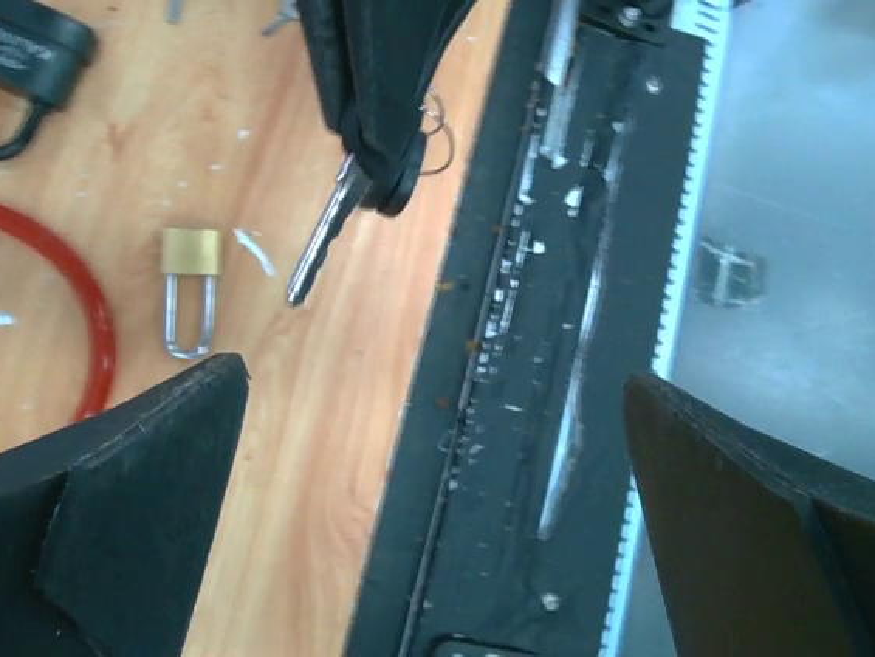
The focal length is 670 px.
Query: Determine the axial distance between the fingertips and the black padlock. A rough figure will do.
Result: Close to 236 mm.
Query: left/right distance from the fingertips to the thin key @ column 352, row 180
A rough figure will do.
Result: Something like 19 mm left.
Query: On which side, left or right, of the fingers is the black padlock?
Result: Hmm, left.
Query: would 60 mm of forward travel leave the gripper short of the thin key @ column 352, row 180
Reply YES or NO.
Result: NO
